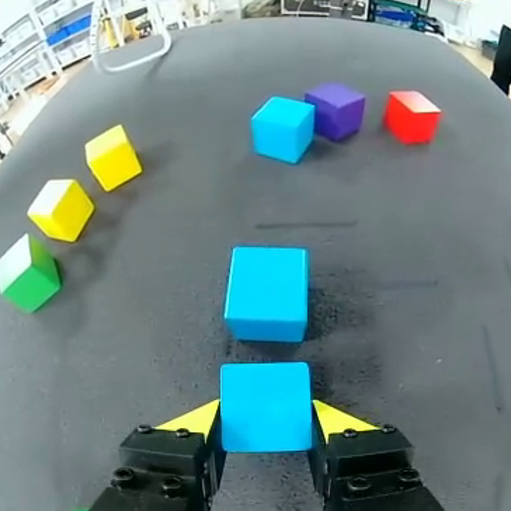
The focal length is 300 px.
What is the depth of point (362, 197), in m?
0.162
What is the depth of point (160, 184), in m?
0.173
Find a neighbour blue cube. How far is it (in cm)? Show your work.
Pixel: (267, 291)
Opposite edges: (226, 292), (308, 296)
Apparent span = sqrt((308 - 226)**2 + (296 - 292)**2) = 82 px
Actual span ~ 3.0 cm
Distance from the camera = focal length * actual span / apparent span = 300 * 3.0 / 82 = 11.0 cm
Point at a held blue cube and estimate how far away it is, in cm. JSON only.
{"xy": [267, 405], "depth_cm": 9.4}
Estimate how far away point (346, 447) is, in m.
0.067
